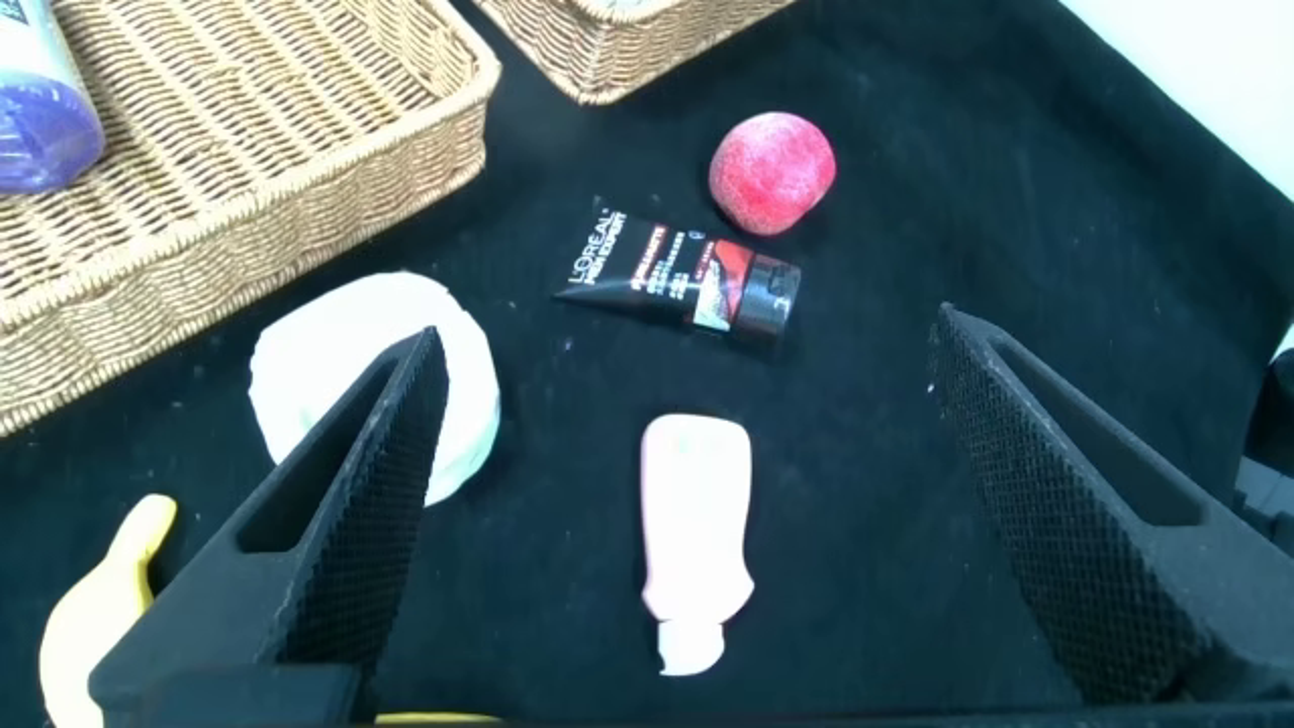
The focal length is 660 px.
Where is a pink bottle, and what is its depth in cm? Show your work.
Position in the image: (696, 528)
Edge pixels: (694, 415), (698, 671)
Apparent size = √((698 − 694)² + (671 − 415)²) = 256 px
Real size ≈ 11.4 cm
Depth = focal length × real size / apparent size = 660 × 11.4 / 256 = 29.4 cm
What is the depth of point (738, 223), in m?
0.399
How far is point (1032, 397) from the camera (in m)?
0.095
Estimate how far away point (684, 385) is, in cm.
35.8
